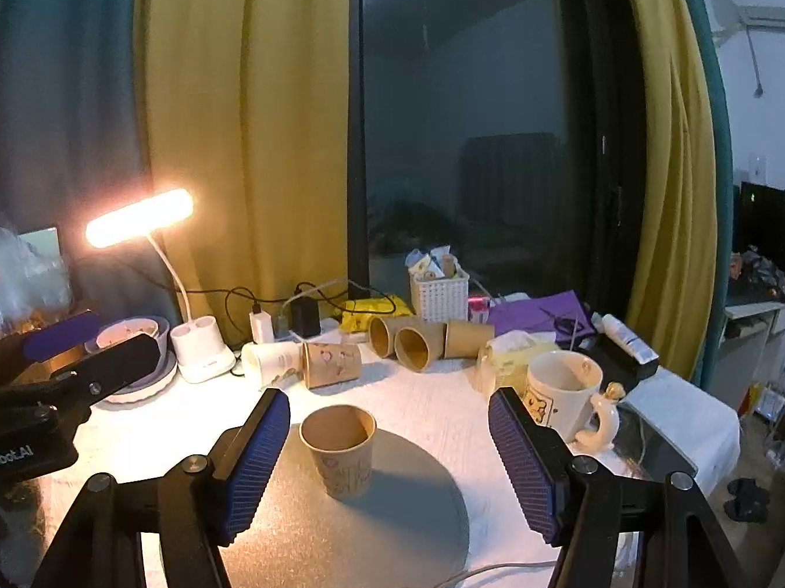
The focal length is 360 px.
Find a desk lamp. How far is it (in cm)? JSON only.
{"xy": [204, 357], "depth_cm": 57.2}
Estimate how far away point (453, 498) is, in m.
0.323
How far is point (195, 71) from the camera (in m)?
0.429
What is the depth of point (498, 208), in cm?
98.4
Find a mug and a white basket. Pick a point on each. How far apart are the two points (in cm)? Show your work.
Mug: at (563, 395), depth ~ 35.8 cm
White basket: at (437, 298), depth ~ 64.7 cm
Difference across the image ~ 15.3 cm
Depth difference = 64.7 - 35.8 = 28.9 cm
Straight-line distance = sqrt(difference across the image**2 + depth difference**2) = sqrt(15.3**2 + 28.9**2) = 32.7 cm
